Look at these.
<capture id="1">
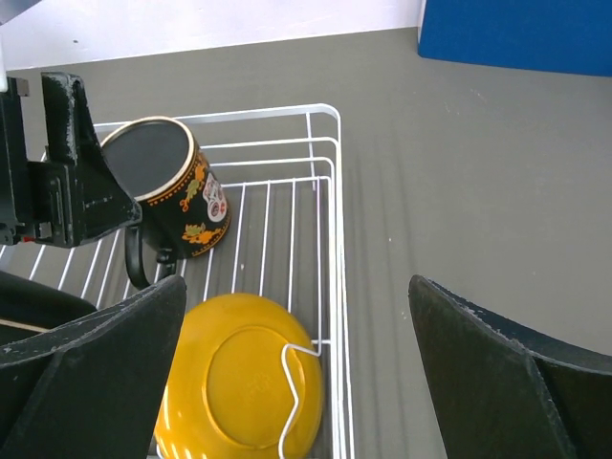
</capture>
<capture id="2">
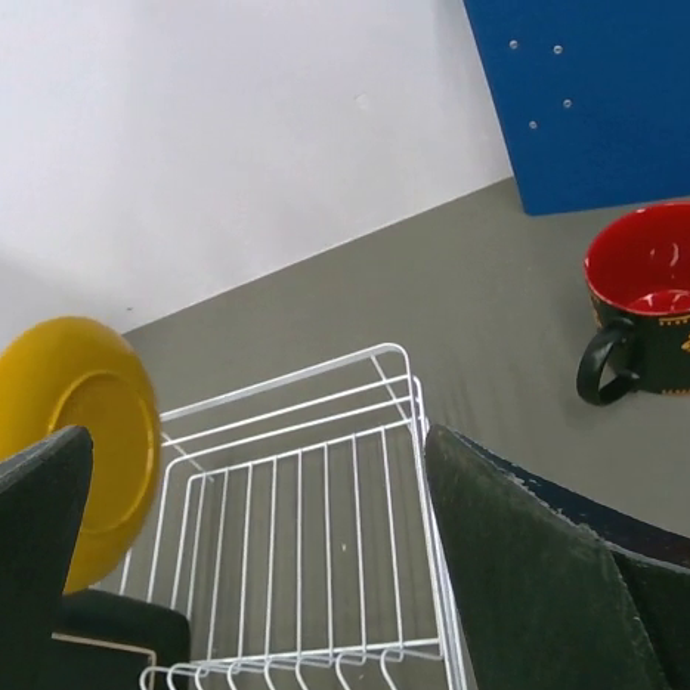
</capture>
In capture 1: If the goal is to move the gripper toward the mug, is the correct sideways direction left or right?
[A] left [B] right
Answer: A
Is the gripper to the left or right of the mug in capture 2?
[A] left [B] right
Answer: A
